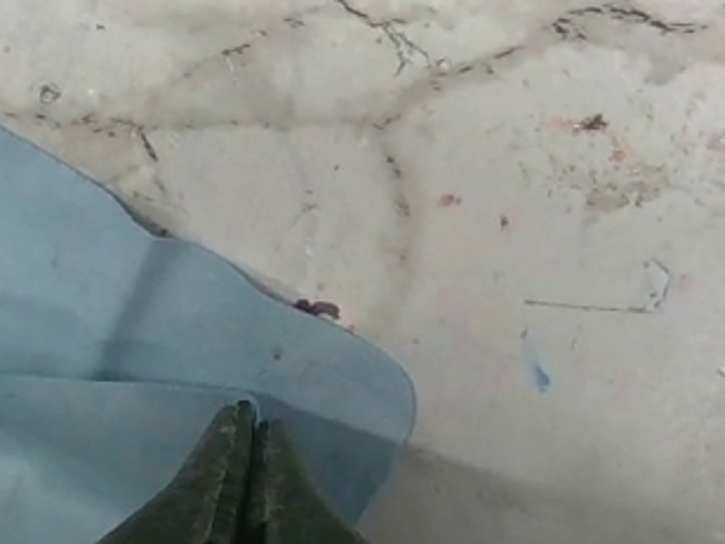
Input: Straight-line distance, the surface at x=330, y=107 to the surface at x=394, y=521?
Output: ~6.9 cm.
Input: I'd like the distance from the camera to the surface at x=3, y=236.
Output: ~16.3 cm.
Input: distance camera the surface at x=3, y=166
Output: ~16.1 cm.
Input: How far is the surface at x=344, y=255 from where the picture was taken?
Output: ~14.9 cm.
